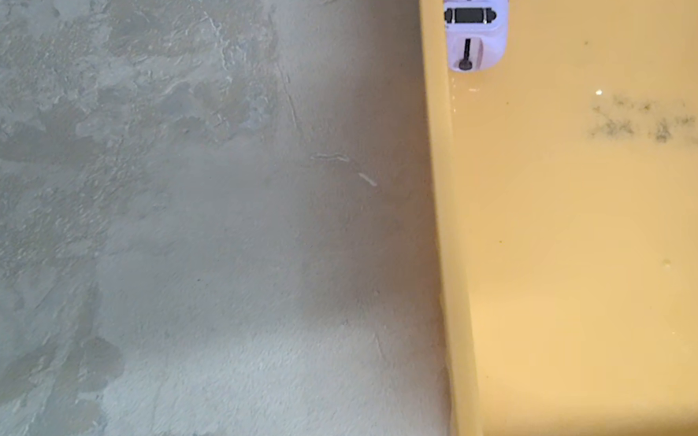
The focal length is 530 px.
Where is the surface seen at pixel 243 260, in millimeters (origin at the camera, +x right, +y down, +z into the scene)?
(-42, 16, 226)

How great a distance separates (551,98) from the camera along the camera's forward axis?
24.2cm

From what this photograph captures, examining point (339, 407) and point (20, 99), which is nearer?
point (339, 407)

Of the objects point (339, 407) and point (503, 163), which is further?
point (503, 163)

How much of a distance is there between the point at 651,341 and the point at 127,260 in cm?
22.4

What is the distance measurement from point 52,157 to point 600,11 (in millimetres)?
257

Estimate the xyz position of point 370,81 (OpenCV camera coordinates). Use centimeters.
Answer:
(1.1, -5.9, 24.4)

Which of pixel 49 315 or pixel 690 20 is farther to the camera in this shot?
pixel 690 20

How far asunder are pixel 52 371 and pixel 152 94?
4.36 inches

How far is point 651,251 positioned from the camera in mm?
228

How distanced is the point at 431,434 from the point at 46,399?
0.483ft

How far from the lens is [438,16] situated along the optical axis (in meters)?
0.170

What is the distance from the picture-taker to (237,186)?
232 mm

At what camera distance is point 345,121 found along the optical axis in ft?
0.785

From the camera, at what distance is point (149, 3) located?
24.8 cm

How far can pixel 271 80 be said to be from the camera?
0.794 ft

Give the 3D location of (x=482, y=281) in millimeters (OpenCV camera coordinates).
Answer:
(58, 26, 224)

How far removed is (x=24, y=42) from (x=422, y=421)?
0.735 ft

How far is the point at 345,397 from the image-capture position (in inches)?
8.48

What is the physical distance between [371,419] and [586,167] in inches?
5.63

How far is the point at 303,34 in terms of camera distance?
0.247m
